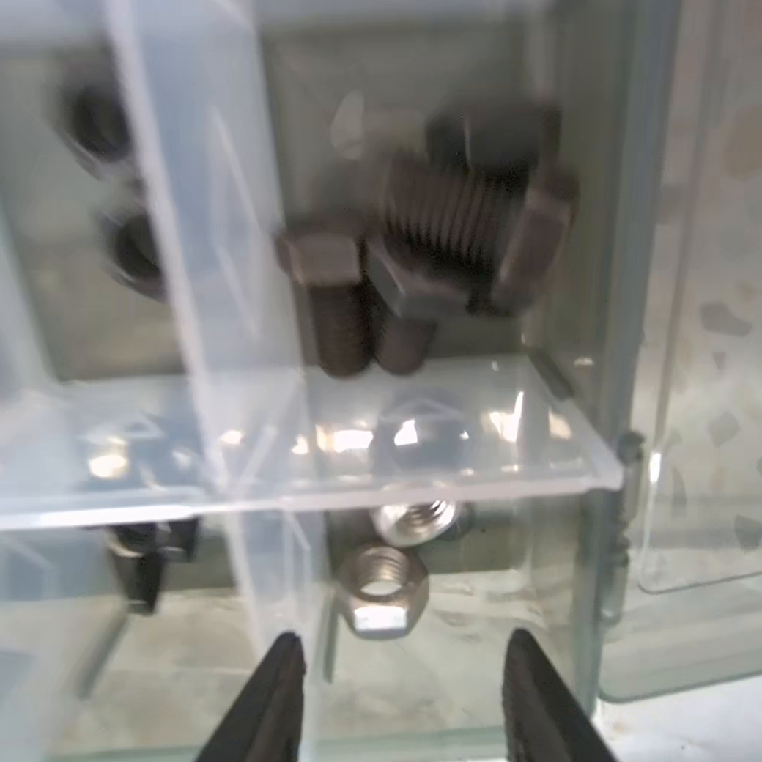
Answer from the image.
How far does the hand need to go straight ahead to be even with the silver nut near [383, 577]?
Approximately 46 mm.
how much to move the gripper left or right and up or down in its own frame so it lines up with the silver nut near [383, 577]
5 mm left, then 29 mm down.
